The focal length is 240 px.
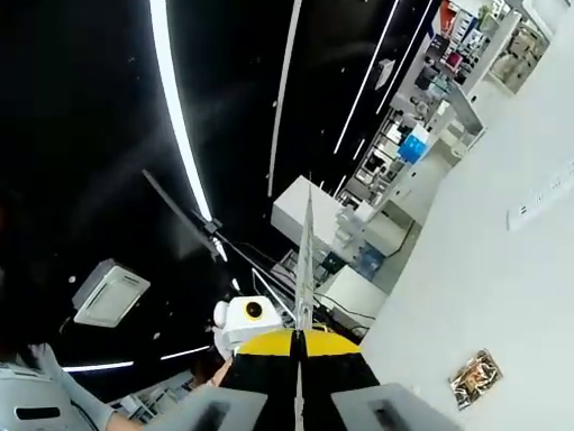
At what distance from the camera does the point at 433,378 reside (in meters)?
0.226

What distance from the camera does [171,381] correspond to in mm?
4093

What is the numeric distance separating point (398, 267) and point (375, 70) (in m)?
4.190

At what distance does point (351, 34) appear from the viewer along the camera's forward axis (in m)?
2.901

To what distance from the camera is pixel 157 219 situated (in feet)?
8.107

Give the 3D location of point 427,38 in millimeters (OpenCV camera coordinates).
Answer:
(3153, -4186, 3598)

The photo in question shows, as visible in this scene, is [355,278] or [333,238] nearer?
[355,278]

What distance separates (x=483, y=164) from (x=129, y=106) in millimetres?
2289

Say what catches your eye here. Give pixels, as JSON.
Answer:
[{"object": "thin sachet", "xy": [306, 253]}, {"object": "socket strip", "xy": [566, 173]}]

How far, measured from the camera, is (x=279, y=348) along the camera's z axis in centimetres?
8.5

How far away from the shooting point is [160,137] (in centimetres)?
194.7

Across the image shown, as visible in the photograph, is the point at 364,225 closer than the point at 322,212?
Yes

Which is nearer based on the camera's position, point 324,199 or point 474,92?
point 474,92

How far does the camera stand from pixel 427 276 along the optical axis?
0.493 meters

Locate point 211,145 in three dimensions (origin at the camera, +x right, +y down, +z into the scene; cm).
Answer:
(-90.6, -84.3, 265.6)

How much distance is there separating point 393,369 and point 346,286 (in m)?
1.748

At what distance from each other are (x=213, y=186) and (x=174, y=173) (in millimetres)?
809

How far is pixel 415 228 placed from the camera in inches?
126.91
